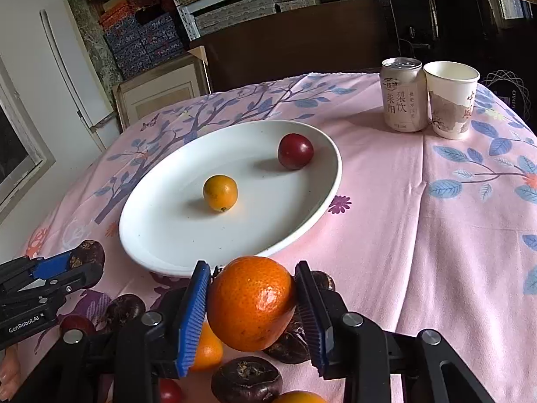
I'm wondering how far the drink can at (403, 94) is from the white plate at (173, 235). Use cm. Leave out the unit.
31.7
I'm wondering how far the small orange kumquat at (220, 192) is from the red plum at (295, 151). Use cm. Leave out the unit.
9.3
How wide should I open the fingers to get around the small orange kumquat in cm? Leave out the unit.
3.7
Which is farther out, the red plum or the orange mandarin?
red plum
